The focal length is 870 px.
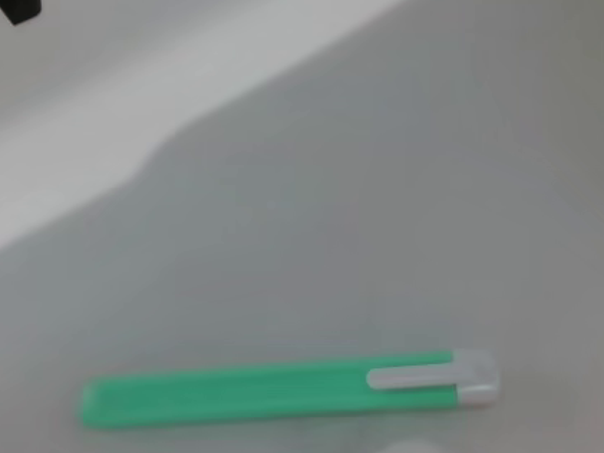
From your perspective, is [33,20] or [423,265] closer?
[423,265]

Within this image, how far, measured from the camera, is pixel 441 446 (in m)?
0.251

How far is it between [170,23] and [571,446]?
7.88 inches

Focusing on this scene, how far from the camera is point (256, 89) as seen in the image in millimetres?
306

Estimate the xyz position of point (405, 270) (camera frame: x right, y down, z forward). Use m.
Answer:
(0.032, 0.014, 0.272)

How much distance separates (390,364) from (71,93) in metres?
0.156

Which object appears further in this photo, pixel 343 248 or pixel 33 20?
pixel 33 20

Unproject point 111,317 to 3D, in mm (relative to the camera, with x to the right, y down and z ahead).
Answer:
(-62, 30, 281)

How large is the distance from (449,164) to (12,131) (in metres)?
0.158

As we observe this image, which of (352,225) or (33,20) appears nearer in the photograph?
(352,225)

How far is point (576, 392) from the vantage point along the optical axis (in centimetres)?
25.1

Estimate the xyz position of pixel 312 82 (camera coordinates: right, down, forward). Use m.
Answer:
(0.004, -0.051, 0.304)

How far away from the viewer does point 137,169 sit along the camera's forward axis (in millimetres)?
301

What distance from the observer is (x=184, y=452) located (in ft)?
0.856

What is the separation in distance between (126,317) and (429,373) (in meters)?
0.099

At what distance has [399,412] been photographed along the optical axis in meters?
0.256

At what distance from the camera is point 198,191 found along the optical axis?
29.4 centimetres

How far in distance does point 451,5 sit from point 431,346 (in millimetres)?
123

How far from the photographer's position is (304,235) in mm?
282

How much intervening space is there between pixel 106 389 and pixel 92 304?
0.104 ft

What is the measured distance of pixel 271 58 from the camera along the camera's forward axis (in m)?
0.310
